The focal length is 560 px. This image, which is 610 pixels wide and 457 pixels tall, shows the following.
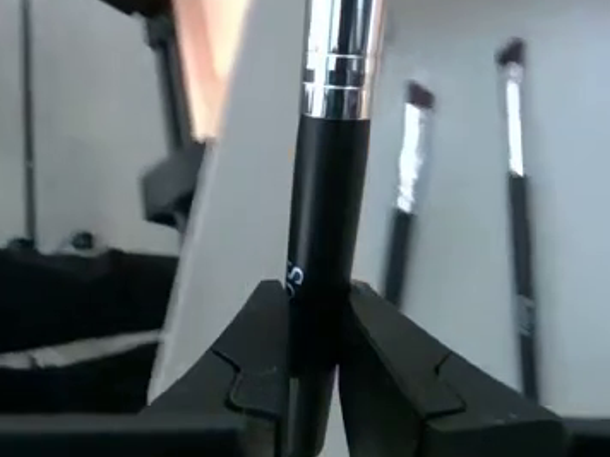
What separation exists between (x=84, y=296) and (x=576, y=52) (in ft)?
2.71

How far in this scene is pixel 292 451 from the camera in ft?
0.33

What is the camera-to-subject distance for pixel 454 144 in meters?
0.21

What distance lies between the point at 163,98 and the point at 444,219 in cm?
18.7

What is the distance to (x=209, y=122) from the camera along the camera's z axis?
0.952ft

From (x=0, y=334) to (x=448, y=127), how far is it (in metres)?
0.77

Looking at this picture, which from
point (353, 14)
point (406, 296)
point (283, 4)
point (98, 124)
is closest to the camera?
point (353, 14)

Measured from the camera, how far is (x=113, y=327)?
931mm

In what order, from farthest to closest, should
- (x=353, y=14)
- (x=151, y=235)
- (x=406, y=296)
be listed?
(x=151, y=235) → (x=406, y=296) → (x=353, y=14)

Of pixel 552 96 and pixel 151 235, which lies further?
pixel 151 235

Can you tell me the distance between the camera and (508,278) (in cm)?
19.2

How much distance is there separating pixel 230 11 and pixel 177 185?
10.0 cm

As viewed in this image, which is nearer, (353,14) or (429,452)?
(429,452)

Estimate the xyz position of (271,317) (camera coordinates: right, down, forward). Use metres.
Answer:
(-0.005, 0.014, 0.087)

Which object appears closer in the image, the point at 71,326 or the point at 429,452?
the point at 429,452

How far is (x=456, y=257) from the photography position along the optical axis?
20.3cm

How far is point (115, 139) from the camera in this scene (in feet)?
5.56

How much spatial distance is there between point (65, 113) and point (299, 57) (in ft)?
6.29

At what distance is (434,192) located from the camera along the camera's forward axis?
21.1 cm

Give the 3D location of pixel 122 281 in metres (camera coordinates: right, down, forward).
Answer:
(-0.311, 0.090, 0.926)

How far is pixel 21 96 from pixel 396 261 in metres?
2.26

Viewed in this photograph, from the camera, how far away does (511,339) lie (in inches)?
7.39

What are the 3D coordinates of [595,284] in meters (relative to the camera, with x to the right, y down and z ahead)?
(0.088, 0.017, 0.177)
